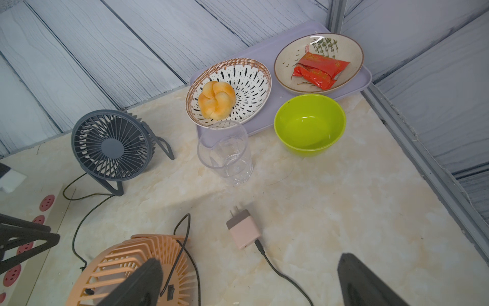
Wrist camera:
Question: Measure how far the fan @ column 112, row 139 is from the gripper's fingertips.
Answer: The fingertips are 34 centimetres from the fan @ column 112, row 139.

